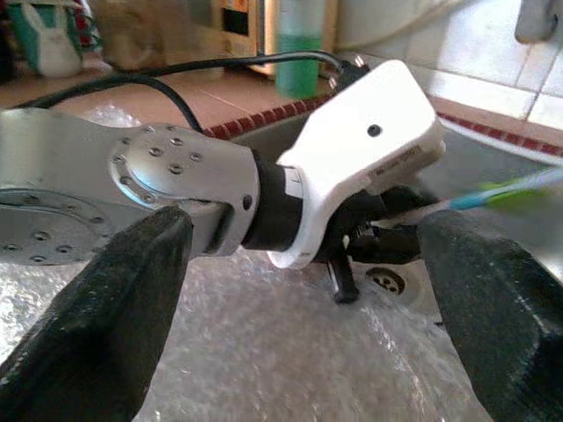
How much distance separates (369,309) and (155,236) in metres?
0.142

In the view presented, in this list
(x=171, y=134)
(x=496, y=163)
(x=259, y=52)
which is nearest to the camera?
(x=171, y=134)

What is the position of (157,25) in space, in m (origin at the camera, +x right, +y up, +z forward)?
(-0.185, 0.276, 0.527)

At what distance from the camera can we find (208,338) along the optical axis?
175mm

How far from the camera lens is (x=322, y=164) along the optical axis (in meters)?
0.158

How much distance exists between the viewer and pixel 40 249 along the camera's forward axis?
0.449ft

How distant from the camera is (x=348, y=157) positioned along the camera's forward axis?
14.6 cm

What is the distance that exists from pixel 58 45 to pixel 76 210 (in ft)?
1.638

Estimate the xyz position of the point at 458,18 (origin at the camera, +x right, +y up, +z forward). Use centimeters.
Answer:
(23.8, 25.5, 46.8)

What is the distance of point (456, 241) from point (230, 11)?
537 mm

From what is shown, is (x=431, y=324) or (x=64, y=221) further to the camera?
(x=431, y=324)

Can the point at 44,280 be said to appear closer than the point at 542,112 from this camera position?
Yes

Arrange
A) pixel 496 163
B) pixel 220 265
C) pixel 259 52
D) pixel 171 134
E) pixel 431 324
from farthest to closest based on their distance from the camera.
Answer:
1. pixel 259 52
2. pixel 496 163
3. pixel 220 265
4. pixel 431 324
5. pixel 171 134

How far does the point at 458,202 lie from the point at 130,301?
0.151 meters

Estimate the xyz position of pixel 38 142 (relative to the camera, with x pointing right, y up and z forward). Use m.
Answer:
(-0.088, 0.024, 0.127)

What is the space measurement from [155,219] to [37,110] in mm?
88

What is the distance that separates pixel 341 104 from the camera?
0.520 ft

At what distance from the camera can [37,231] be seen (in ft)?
0.427

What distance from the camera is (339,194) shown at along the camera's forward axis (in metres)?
0.151

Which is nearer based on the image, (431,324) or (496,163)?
(431,324)

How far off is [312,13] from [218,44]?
18.1cm

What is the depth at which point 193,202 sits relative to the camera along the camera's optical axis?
142 millimetres

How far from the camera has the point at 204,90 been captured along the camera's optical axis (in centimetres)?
51.9
